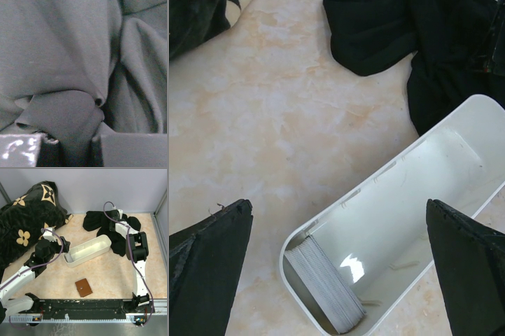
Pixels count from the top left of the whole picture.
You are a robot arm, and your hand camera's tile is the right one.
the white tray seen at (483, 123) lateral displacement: Right: 0.196 m
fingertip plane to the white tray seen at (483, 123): 0.226 m
